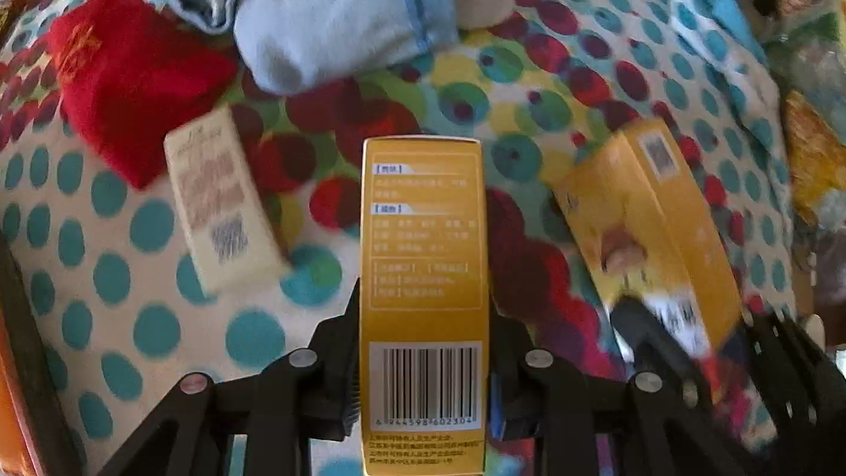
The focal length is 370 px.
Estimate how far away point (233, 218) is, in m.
0.107
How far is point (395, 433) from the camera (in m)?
0.075
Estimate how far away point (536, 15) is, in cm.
19.4
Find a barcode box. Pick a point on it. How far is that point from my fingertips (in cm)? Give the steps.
Where the fingertips would meet: at (419, 285), depth ≈ 13.1 cm
Barcode box: at (423, 256), depth ≈ 8.1 cm
Ahead = object depth - fingertip depth = 8.1 - 13.1 = -5.0 cm
Right of the fingertips ≈ 0.1 cm
Down from the fingertips ≈ -2.0 cm
Distance = √(ahead² + right² + down²) = √((-5.0)² + 0.1² + (-2.0)²) = 5.4 cm
